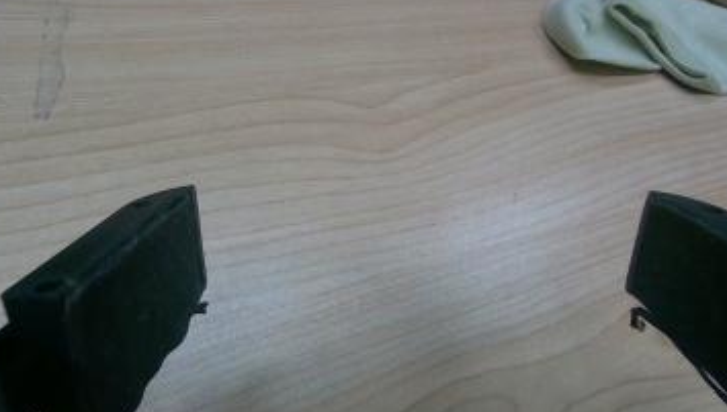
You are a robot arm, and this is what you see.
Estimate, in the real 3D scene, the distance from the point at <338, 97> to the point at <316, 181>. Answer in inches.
Close to 1.8 in.
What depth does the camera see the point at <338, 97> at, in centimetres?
It's 18.2 cm away.
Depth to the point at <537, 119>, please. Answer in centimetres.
The point at <537, 119> sits about 18.7 cm away.
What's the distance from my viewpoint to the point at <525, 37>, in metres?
I'd estimate 0.226 m.
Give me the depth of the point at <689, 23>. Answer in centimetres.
I'd estimate 23.7 cm.
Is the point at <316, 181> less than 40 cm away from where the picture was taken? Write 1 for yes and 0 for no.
1
